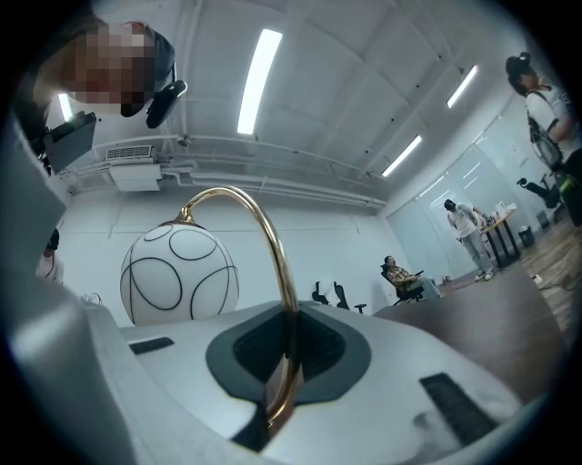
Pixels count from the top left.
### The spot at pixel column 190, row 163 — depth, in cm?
~170.5cm

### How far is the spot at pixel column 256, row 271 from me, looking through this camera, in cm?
~192.3cm

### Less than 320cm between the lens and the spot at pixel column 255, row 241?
yes

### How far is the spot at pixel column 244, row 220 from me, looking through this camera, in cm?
~226.3cm

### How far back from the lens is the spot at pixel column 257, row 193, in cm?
~268.1cm

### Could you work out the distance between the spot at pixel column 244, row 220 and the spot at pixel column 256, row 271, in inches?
~35.3in

